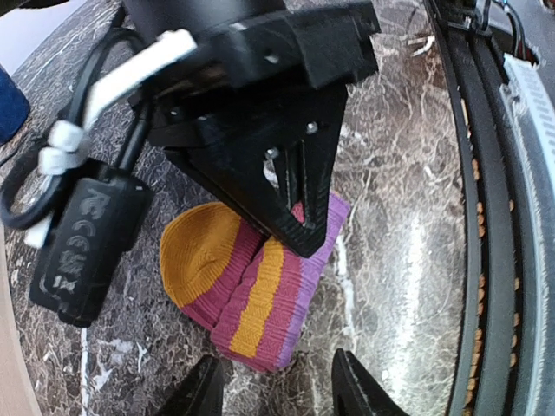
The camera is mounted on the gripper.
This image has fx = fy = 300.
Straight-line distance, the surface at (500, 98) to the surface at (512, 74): 55 millimetres.
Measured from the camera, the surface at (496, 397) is 113 millimetres away.
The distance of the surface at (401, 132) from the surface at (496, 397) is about 190 millimetres.
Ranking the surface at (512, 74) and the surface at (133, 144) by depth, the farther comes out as the surface at (512, 74).
